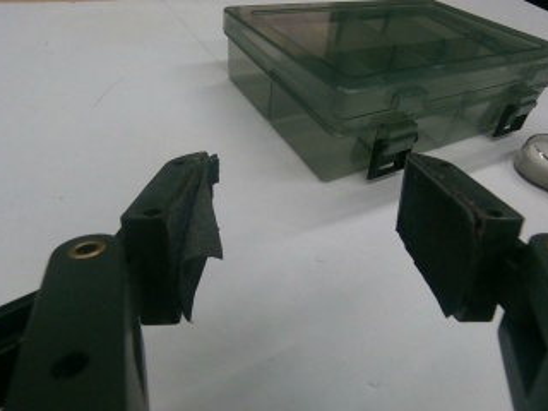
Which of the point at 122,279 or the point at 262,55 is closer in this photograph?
the point at 122,279

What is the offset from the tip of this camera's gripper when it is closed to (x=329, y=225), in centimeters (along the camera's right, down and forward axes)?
(1.9, 1.4, 7.4)

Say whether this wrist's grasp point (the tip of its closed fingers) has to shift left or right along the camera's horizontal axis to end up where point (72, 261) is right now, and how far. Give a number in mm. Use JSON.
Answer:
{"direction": "left", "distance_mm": 46}

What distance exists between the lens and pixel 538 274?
6.6 centimetres

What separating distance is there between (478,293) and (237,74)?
22.0cm

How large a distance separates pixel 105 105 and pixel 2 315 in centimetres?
19.1

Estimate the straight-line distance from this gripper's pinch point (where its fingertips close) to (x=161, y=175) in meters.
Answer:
0.039

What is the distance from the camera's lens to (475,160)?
9.32 inches

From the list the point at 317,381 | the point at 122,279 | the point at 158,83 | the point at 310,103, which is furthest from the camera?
the point at 158,83

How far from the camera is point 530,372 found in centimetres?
6.5

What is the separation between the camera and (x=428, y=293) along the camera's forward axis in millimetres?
160

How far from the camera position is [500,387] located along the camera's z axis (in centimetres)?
13.4

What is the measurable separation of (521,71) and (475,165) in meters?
0.063

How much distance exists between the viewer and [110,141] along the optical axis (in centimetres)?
20.7

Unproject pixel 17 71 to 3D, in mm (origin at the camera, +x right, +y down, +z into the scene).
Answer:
(-166, -88, 247)

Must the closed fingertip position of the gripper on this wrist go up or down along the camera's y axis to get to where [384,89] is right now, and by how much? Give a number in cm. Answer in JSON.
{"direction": "up", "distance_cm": 5.0}

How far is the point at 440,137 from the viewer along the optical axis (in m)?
0.232

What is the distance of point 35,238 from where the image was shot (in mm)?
157

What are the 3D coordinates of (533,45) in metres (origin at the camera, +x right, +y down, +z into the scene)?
(0.180, -0.111, 0.249)

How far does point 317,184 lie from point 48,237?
5.05 inches

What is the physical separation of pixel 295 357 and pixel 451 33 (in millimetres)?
284

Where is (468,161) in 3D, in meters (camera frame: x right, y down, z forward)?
(0.126, -0.028, 0.235)

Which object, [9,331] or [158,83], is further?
[158,83]

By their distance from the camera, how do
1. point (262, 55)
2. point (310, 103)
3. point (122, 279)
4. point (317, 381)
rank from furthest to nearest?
point (262, 55), point (310, 103), point (317, 381), point (122, 279)

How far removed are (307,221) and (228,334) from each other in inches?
2.67

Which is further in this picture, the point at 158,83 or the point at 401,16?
the point at 401,16

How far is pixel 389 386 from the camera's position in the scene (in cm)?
13.0
